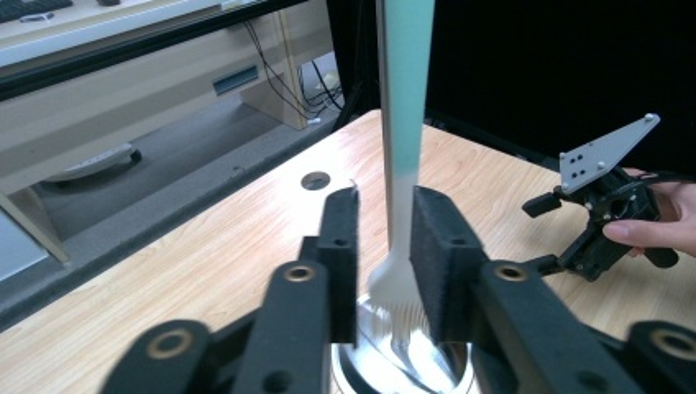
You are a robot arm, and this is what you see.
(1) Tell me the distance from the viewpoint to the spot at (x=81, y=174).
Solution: About 1.72 m.
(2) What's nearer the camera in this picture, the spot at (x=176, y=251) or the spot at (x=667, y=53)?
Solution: The spot at (x=176, y=251).
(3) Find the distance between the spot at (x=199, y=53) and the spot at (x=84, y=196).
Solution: About 0.93 m.
